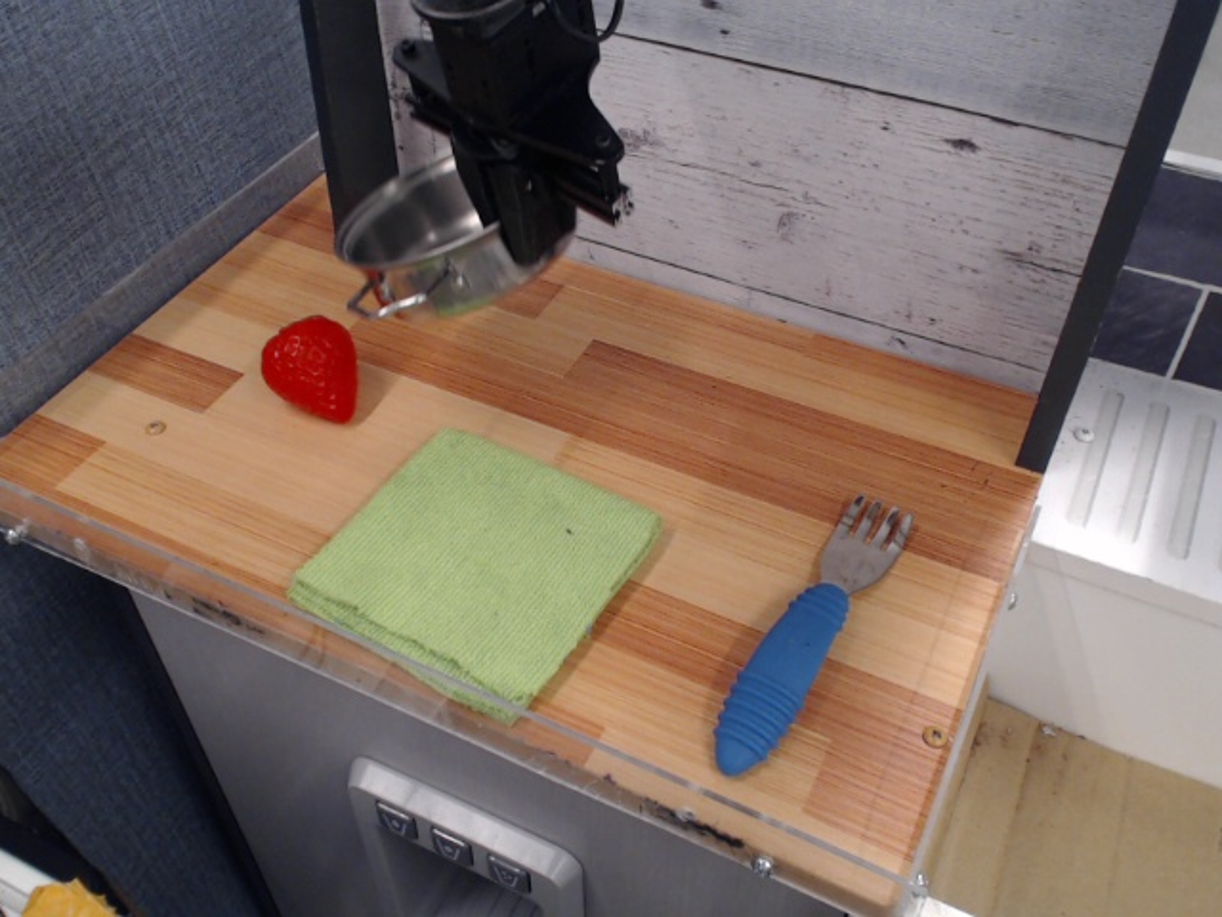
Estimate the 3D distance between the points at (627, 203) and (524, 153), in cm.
3.9
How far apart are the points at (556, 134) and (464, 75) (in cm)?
3.4
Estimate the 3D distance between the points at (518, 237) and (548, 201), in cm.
2.3
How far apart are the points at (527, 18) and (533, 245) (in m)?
0.084
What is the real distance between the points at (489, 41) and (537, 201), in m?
0.062
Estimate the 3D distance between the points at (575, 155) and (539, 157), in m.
0.025
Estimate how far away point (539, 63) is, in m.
0.370
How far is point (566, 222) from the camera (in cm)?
43.0
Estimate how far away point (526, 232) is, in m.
0.410
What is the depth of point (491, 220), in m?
0.425
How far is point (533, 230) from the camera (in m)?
0.407
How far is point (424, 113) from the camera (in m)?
0.421
